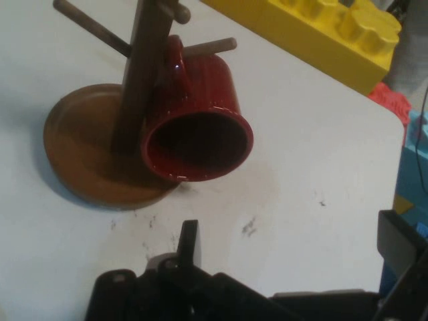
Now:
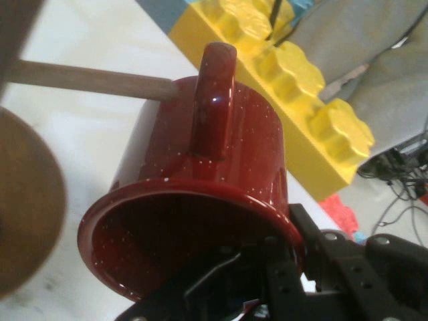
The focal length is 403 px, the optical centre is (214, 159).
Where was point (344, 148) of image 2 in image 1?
[375, 40]
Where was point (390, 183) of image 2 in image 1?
out of view
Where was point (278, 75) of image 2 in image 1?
out of view
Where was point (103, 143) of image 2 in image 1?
hidden
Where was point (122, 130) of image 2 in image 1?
hidden
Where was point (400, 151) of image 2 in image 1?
out of view
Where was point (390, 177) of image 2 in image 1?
out of view
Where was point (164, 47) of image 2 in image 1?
[204, 12]
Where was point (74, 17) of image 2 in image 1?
hidden
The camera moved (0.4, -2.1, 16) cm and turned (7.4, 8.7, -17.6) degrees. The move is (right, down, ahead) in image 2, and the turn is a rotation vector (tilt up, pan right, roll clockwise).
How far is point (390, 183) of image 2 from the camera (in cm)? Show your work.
In image 1: out of view, so can't triangulate
Depth ≈ 186.9 cm
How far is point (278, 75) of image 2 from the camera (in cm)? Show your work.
In image 1: out of view, so can't triangulate
Depth ≈ 71.6 cm
